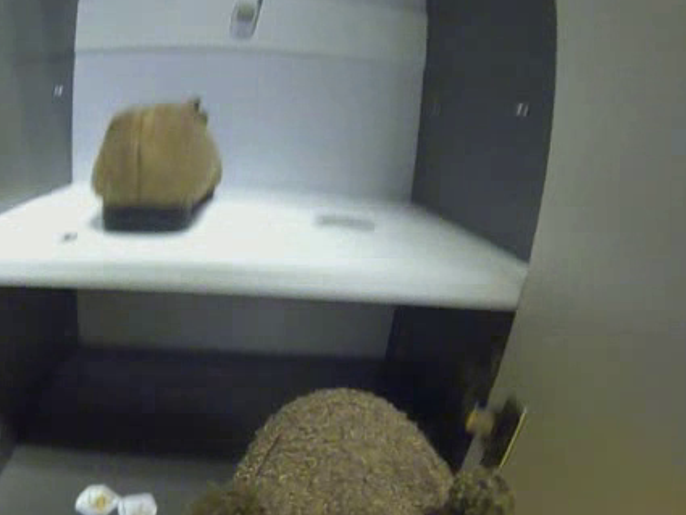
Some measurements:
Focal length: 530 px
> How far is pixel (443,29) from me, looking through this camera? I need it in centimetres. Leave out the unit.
44.9
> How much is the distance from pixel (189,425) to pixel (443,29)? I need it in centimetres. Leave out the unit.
46.9
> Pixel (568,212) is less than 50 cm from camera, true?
yes
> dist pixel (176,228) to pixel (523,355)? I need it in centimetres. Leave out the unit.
21.2
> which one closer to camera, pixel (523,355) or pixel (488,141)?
pixel (523,355)
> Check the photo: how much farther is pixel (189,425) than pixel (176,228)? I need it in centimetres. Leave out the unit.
11.5
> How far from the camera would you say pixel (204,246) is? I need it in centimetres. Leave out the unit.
28.0
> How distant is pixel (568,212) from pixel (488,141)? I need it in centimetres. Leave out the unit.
13.9
